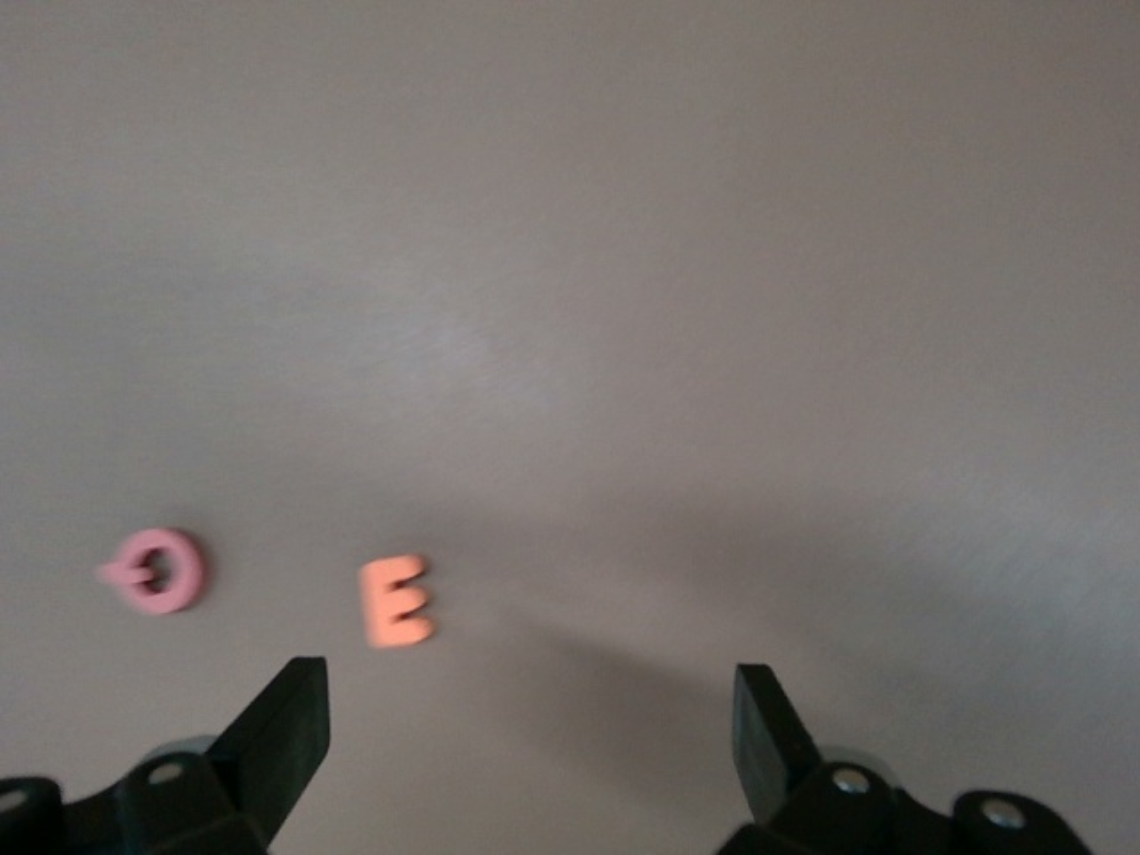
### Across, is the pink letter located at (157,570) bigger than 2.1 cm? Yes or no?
yes

